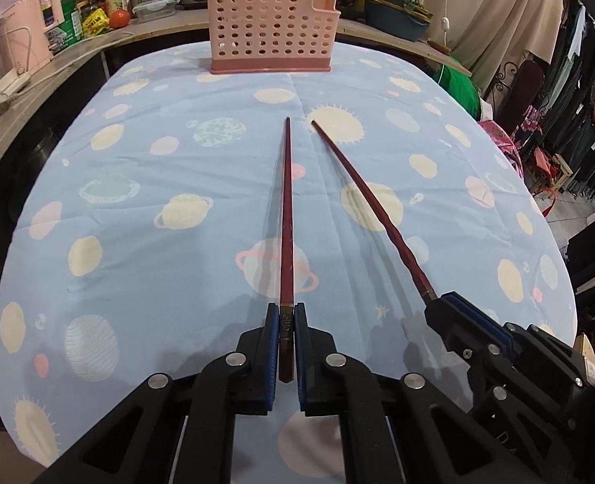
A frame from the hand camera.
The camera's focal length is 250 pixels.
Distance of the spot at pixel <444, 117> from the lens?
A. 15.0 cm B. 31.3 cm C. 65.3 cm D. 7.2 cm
B.
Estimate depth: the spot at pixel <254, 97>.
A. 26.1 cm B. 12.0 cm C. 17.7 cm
A.
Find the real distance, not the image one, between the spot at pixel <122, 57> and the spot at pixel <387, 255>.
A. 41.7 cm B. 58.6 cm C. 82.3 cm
C.
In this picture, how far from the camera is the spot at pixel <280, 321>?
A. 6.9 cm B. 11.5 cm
B.
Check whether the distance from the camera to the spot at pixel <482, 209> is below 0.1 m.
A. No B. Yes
A.
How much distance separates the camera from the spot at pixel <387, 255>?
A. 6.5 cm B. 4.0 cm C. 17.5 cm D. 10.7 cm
C.
